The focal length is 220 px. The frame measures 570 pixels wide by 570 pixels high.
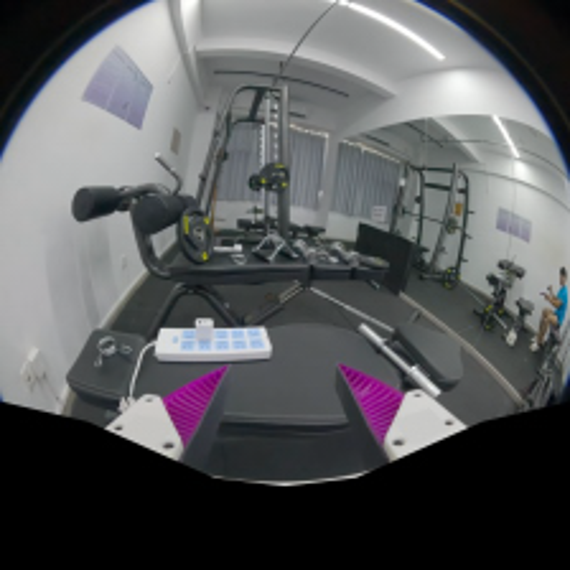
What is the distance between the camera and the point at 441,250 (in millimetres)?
3194

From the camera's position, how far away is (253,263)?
3.317 feet

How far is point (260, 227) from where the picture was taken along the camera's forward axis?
8.589 feet

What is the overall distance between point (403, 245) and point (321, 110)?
338.5 cm

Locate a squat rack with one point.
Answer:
(438, 217)

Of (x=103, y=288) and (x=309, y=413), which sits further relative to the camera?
(x=103, y=288)

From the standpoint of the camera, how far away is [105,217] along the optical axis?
1054 millimetres

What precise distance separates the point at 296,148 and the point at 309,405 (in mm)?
4812

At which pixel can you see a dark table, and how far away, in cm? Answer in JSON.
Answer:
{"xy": [306, 326], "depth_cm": 69.4}

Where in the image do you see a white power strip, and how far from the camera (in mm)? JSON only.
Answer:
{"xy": [217, 339], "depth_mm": 542}

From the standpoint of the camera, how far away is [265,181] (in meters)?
2.108

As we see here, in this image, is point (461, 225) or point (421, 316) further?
point (461, 225)

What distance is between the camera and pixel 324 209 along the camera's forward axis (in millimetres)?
4668

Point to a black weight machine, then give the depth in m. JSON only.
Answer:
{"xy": [278, 176], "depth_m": 2.013}

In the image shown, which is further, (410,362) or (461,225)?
(461,225)

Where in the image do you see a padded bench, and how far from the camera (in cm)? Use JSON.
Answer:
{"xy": [123, 204], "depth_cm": 81.0}

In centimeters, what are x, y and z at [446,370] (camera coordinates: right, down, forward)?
(53.2, 28.4, 54.4)

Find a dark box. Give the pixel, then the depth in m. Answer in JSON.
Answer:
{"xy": [382, 248], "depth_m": 2.778}

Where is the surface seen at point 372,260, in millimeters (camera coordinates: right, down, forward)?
(499, -133, 1200)

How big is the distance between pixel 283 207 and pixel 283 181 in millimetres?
300

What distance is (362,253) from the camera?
3271mm

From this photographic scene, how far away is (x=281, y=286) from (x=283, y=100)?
2.074 metres

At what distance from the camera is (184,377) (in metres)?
0.435
